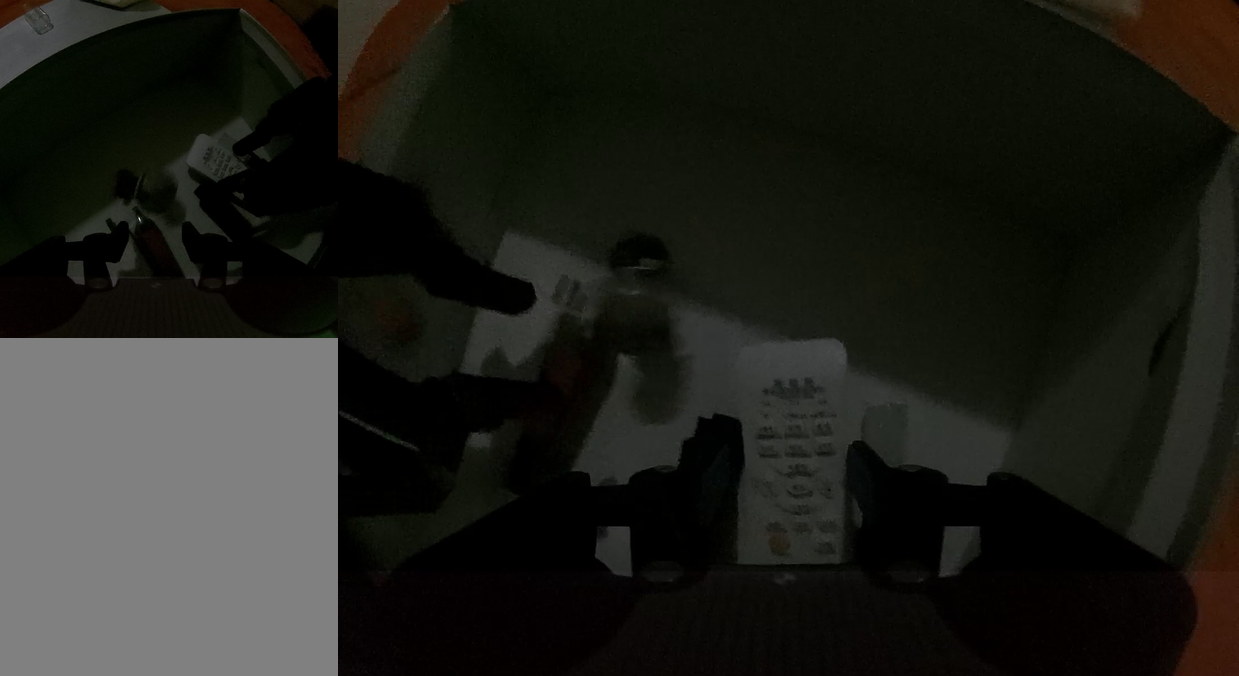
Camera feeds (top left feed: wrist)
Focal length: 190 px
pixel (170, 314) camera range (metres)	0.04
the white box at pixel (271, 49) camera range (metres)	0.16
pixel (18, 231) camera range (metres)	0.18
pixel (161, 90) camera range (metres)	0.26
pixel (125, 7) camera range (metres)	0.25
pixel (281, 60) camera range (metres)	0.16
